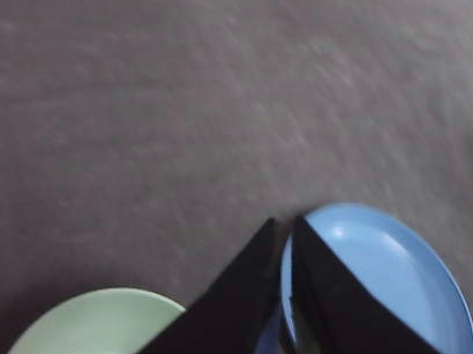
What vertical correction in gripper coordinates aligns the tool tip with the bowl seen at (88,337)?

Down by 7.6 inches.

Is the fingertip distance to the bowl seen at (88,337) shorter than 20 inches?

Yes.

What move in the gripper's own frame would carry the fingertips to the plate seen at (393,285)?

Right by 4.1 inches / down by 10.7 inches / forward by 12.4 inches.

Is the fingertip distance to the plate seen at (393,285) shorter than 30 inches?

Yes.

